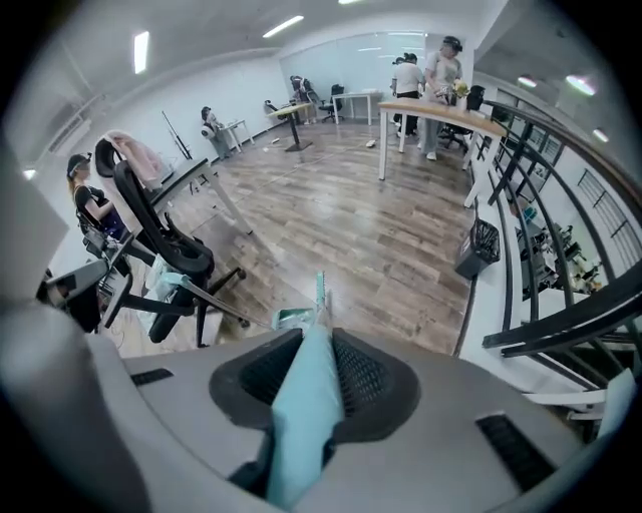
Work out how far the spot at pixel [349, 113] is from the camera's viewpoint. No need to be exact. 340 cm
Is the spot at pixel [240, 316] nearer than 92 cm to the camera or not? yes
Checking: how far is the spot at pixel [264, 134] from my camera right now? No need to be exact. 407 cm
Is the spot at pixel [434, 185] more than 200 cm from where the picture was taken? no
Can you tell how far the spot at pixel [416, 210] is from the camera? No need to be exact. 117 cm
